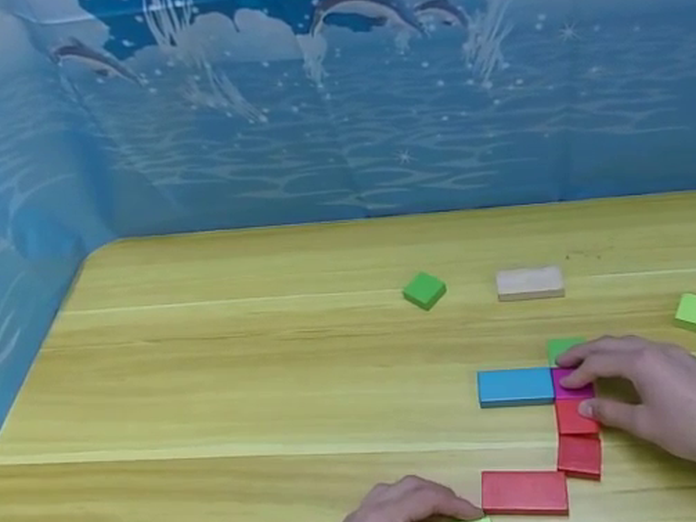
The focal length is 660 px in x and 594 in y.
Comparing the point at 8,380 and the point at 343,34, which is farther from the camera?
the point at 8,380

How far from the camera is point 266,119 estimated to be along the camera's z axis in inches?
22.48

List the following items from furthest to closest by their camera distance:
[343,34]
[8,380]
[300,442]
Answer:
[8,380], [300,442], [343,34]

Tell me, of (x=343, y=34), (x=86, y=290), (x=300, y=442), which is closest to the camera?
(x=343, y=34)

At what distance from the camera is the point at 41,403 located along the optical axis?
657mm

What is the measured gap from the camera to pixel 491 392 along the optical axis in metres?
0.530

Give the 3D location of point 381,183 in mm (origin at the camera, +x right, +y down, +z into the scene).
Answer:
(34, -86, 647)

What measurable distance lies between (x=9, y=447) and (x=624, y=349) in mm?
539

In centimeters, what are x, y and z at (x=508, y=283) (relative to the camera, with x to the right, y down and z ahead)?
(14.6, 2.3, 58.6)

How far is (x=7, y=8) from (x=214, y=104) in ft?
0.553

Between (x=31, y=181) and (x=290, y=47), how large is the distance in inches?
12.62

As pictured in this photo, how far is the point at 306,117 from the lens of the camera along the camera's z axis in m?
0.562

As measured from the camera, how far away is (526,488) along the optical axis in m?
0.480

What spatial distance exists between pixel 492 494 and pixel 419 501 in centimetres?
6.4

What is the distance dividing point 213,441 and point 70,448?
133 millimetres

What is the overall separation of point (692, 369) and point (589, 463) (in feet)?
0.365

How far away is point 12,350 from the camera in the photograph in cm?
65.6

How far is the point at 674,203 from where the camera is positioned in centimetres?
61.0

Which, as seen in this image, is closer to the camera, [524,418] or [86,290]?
[524,418]

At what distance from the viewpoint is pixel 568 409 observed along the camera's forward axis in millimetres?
505

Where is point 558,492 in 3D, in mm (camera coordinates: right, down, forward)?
(152, 184, 472)

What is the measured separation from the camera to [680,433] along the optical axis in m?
0.408

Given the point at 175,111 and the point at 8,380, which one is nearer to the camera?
the point at 175,111
